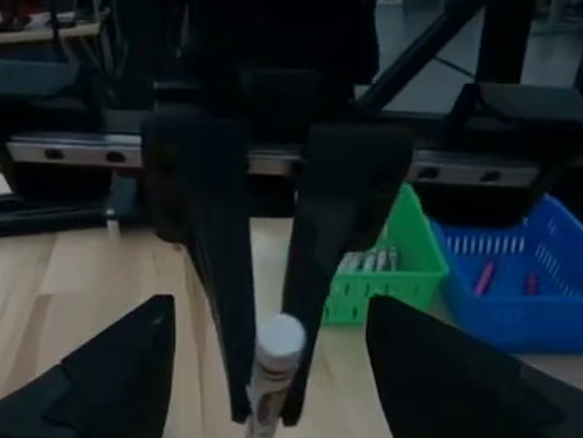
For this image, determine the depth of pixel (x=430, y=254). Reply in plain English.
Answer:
Roughly 0.426m.
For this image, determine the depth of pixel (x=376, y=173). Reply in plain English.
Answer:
Roughly 0.155m.
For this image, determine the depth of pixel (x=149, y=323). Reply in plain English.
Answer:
Roughly 0.087m.
